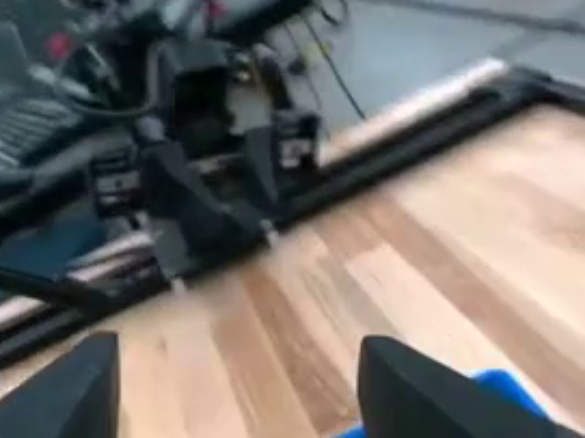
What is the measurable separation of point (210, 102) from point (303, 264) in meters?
0.208

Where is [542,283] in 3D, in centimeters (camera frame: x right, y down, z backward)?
(17.4, 4.7, -53.0)

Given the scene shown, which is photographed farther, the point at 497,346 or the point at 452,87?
the point at 452,87

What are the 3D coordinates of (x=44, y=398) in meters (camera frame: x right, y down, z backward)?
(-0.028, 0.020, -0.076)

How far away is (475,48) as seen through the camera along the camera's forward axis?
3.436 metres

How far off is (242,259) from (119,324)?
0.470 ft

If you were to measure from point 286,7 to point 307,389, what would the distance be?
0.815m

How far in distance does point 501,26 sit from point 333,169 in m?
3.141

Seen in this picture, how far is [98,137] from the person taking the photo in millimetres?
1141

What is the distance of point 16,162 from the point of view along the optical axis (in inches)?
43.25

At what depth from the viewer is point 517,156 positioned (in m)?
0.703

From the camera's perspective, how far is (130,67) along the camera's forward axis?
544mm

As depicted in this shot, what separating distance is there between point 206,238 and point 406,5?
160.78 inches

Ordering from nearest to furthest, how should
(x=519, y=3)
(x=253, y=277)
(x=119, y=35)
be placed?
(x=119, y=35)
(x=253, y=277)
(x=519, y=3)

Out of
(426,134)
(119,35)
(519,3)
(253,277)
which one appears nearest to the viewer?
(119,35)

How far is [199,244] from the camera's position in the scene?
0.731m

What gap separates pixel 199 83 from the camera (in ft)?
1.683

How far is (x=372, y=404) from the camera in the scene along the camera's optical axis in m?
0.101

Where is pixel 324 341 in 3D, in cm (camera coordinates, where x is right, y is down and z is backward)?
(2.3, 9.7, -55.7)

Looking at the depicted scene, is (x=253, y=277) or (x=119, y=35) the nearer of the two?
(x=119, y=35)

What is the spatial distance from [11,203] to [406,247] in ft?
2.106

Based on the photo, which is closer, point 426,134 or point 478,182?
point 478,182

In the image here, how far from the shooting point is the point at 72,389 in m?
0.079
